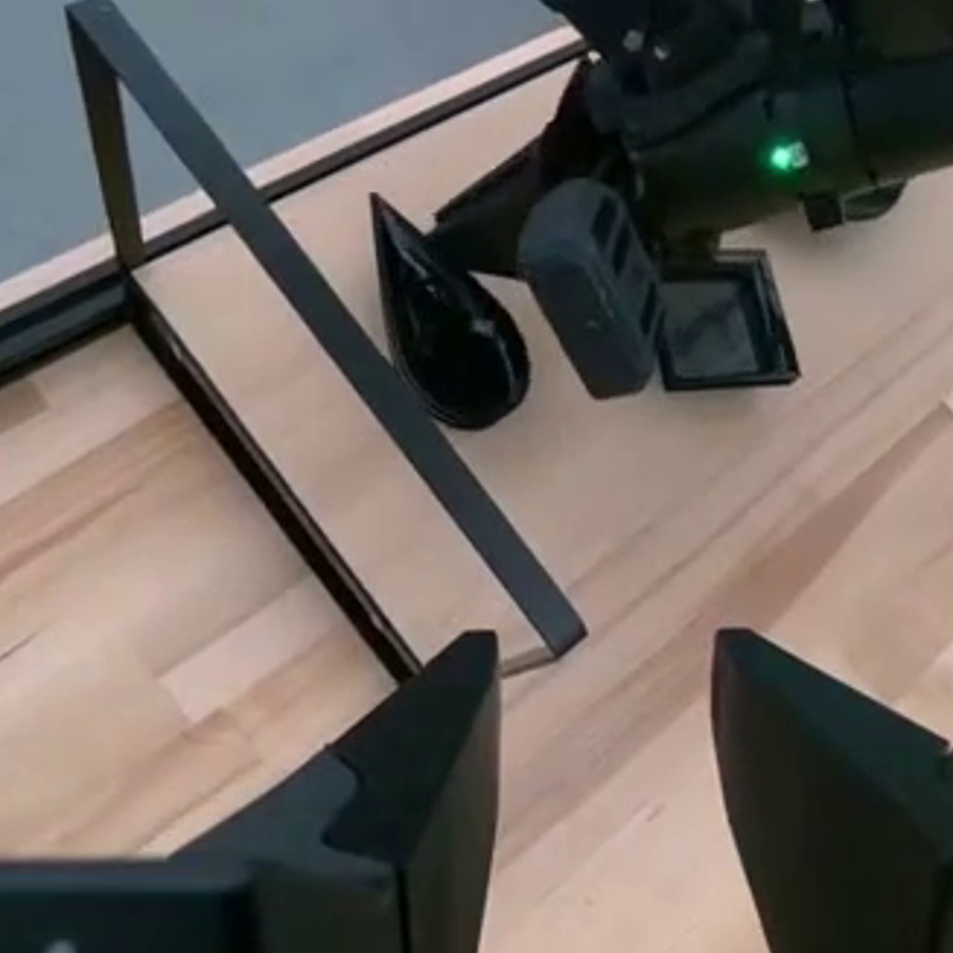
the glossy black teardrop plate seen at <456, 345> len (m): 0.086
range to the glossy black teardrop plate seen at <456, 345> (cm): 36.4
